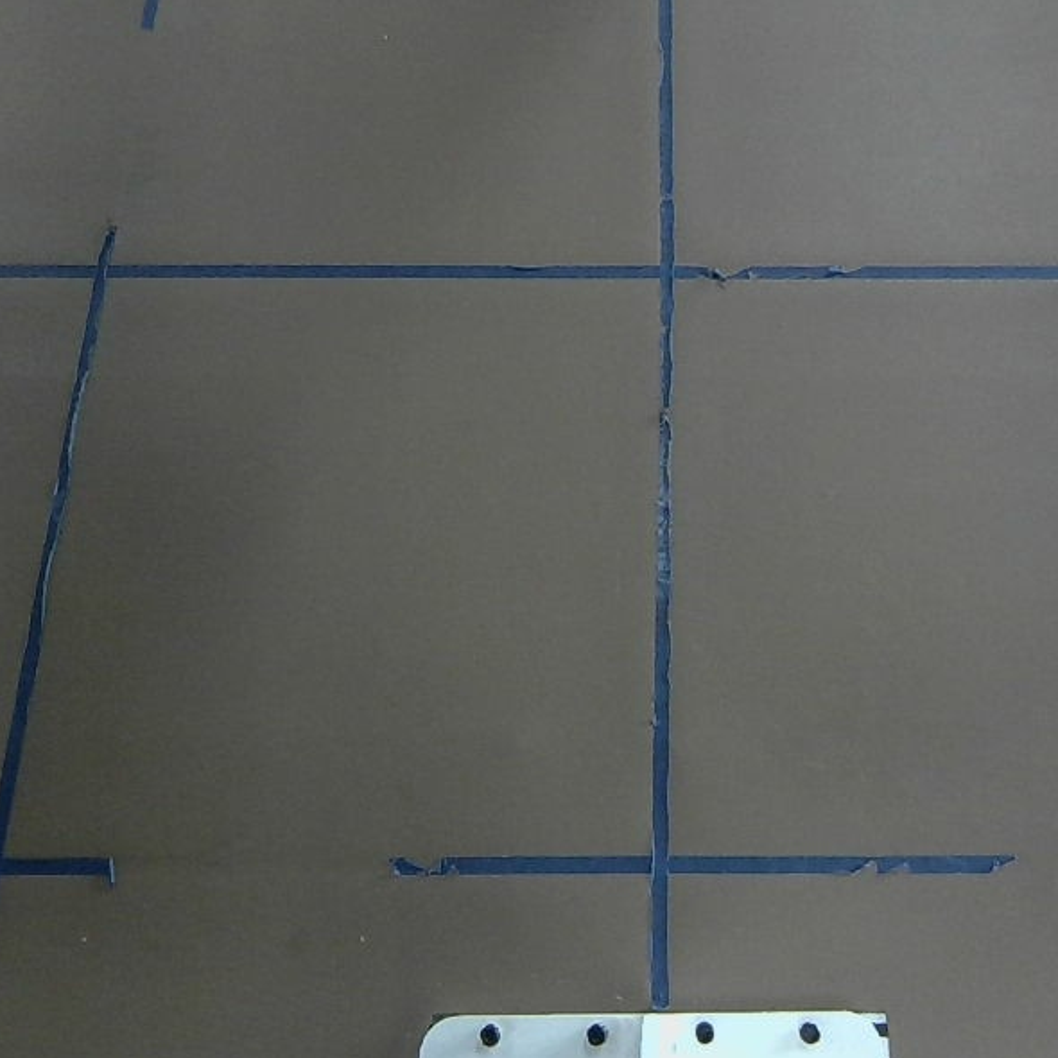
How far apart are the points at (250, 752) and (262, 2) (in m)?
0.57
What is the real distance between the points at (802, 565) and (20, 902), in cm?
51.6
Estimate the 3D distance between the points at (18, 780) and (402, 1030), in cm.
28.4
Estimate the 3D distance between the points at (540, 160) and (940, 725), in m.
0.49
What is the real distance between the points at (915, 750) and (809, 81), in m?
0.50
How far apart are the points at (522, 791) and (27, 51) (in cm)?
68.7
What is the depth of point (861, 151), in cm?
93.2
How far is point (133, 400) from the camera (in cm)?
85.8
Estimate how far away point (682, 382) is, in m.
0.86
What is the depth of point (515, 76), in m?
0.95
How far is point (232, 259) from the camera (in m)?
0.90
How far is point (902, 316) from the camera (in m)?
0.89
